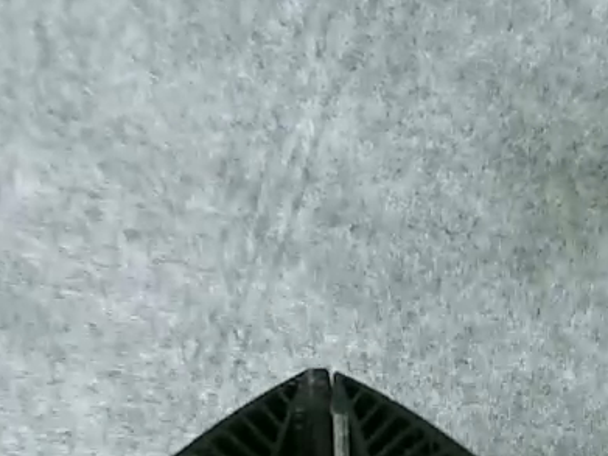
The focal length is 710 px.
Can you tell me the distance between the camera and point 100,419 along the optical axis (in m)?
0.225

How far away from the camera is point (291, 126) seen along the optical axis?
199 millimetres

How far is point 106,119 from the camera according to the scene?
20.3 centimetres

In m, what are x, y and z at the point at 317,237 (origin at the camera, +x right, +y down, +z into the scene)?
(0.004, 0.003, 0.206)

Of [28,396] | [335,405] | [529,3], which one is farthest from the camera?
[28,396]

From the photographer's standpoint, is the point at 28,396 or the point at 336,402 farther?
the point at 28,396

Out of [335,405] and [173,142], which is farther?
[173,142]

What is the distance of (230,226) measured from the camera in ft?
0.680

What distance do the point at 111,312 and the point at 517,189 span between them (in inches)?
4.90

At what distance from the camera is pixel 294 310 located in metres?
0.211

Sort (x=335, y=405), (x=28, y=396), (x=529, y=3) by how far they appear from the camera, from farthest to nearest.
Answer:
(x=28, y=396) > (x=529, y=3) > (x=335, y=405)

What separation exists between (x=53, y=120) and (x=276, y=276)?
74mm

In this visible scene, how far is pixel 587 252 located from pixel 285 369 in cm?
9.6

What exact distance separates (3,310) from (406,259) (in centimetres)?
12.1

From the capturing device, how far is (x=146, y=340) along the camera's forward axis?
217 millimetres

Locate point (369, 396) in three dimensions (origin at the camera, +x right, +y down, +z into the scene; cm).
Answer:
(1.1, 2.9, 12.2)

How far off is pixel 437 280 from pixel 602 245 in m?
0.048

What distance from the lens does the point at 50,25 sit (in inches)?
7.81

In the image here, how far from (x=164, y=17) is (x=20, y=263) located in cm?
8.3

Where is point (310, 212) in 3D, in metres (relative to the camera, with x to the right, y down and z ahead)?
(0.002, -0.004, 0.204)

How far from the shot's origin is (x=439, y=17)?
0.620 ft

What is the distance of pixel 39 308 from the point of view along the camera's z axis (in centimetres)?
21.8

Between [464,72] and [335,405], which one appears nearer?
[335,405]
